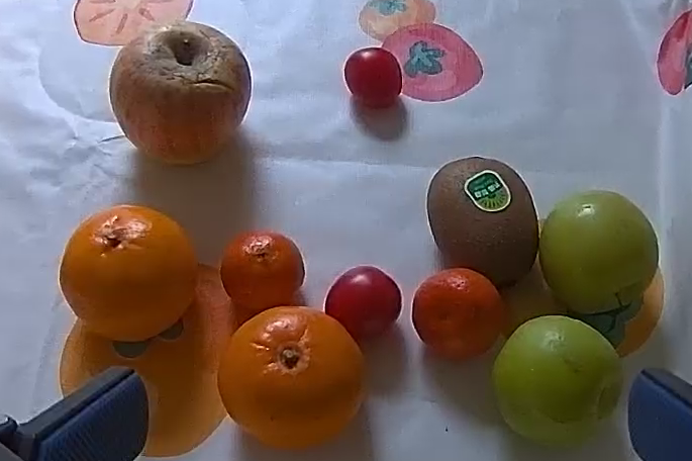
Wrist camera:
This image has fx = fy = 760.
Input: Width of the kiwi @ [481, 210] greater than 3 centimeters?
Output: Yes.
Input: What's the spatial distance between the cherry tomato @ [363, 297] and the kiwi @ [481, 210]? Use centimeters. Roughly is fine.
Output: 6
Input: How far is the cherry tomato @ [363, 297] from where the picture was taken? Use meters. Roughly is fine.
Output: 0.32
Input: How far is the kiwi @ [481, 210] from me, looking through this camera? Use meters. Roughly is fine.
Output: 0.33
